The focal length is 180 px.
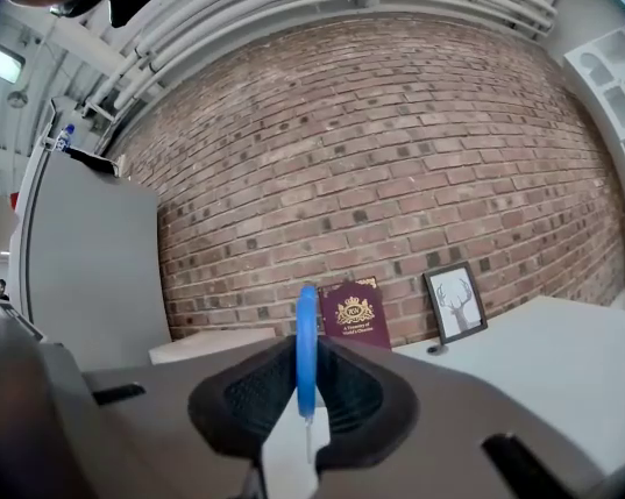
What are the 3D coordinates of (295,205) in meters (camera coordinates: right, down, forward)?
(-0.057, -0.145, 0.564)

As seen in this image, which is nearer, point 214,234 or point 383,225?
point 383,225

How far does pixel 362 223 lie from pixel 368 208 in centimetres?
5.1

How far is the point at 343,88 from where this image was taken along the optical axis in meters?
0.562

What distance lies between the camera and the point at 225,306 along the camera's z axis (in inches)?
23.29

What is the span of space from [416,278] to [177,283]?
91.7 cm

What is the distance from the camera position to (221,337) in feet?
1.580

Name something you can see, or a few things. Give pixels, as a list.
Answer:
- blue handle (305, 343)

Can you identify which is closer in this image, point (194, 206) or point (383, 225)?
point (383, 225)

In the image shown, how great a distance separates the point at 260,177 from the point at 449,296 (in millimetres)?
723

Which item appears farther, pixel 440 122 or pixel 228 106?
pixel 228 106

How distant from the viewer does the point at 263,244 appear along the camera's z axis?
0.577 meters

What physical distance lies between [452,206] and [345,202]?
1.130ft

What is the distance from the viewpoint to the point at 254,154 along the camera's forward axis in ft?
2.016

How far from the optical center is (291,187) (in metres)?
0.571

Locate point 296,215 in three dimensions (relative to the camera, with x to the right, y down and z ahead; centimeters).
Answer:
(-5.2, -10.9, 56.1)

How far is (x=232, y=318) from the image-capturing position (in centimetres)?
58.2

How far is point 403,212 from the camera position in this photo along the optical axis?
0.496m
